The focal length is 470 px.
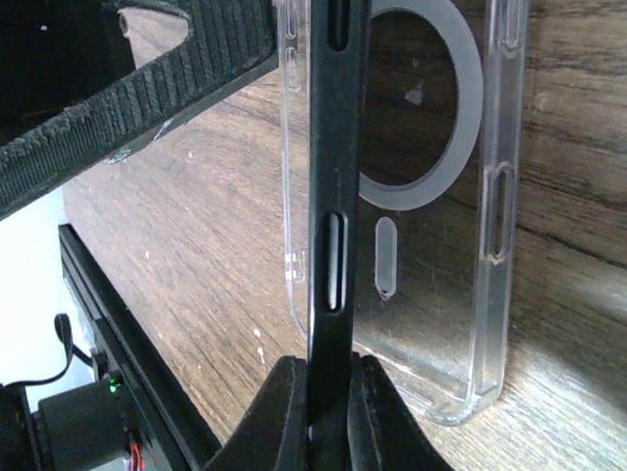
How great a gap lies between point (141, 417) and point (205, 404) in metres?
0.111

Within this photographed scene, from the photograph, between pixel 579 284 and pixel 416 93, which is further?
pixel 416 93

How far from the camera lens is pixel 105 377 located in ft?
1.291

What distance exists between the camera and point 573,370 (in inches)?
3.72

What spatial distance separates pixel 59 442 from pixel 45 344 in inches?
14.37

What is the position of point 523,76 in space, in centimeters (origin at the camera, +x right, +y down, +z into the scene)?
(4.3, -3.2, 9.2)

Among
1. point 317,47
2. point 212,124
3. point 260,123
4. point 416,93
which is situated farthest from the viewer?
point 212,124

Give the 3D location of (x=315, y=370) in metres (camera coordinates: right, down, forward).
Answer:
(0.000, 0.023, 0.082)

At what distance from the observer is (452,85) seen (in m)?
0.105

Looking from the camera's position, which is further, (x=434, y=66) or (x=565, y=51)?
(x=434, y=66)

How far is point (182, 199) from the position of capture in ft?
0.802

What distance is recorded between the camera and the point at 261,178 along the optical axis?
0.178m

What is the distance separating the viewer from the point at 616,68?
78 mm

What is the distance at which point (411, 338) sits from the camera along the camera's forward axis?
0.130 meters

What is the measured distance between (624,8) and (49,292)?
2.269 feet

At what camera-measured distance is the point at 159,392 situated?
338mm

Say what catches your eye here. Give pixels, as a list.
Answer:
- clear phone case (465, 144)

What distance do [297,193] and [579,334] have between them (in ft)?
0.319
